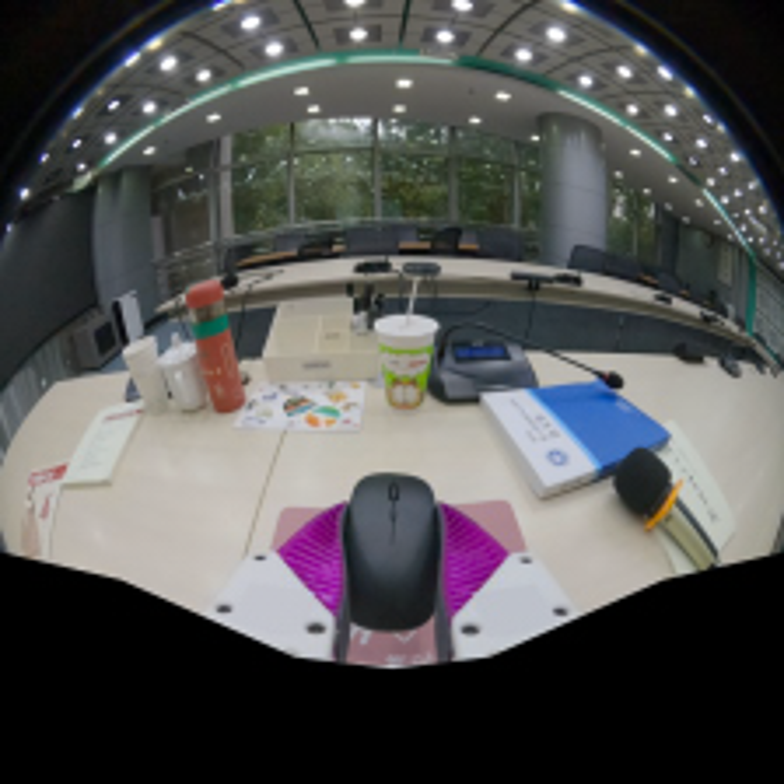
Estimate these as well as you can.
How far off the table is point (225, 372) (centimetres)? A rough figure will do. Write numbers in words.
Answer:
eight centimetres
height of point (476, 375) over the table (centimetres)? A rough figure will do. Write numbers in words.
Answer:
three centimetres
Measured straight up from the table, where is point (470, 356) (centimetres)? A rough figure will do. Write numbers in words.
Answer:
five centimetres
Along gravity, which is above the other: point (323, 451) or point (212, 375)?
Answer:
point (212, 375)
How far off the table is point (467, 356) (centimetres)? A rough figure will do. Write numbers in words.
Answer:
five centimetres
